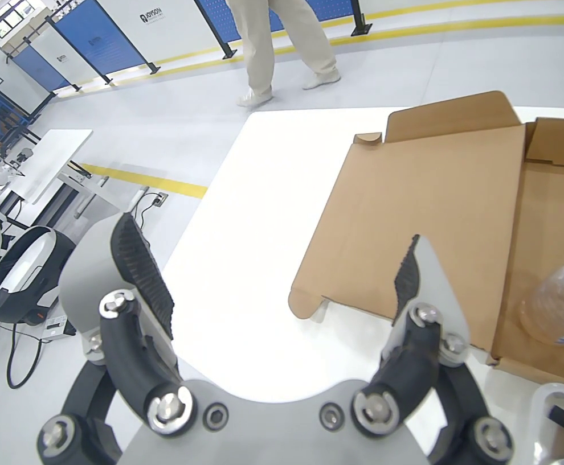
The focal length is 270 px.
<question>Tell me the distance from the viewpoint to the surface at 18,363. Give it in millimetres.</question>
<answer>Roughly 1800 millimetres.</answer>
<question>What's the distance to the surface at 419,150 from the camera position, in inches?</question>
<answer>Roughly 17.2 inches.</answer>
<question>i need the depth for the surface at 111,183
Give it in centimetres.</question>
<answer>Roughly 252.2 centimetres.</answer>
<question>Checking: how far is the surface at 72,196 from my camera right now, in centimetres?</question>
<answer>Roughly 262.7 centimetres.</answer>
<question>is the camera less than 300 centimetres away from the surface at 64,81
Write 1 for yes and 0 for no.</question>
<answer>0</answer>
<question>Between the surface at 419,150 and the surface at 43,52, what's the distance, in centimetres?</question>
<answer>Roughly 618.7 centimetres.</answer>
